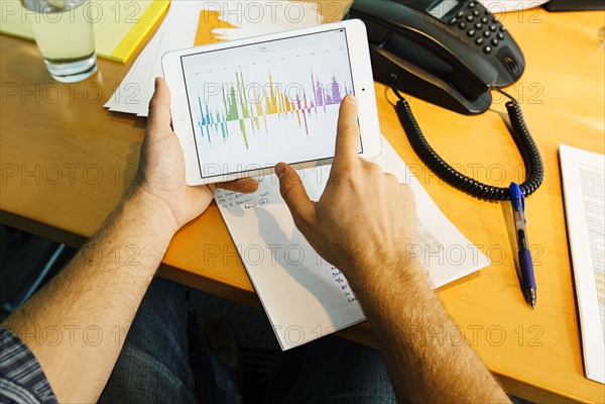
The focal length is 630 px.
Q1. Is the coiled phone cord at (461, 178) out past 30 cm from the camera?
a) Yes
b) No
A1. a)

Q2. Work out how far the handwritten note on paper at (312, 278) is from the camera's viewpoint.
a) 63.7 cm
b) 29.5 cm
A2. a)

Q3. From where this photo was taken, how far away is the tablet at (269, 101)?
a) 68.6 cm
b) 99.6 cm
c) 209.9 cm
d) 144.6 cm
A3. a)

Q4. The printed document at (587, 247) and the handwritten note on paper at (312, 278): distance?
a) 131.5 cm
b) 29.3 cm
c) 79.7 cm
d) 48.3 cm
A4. b)

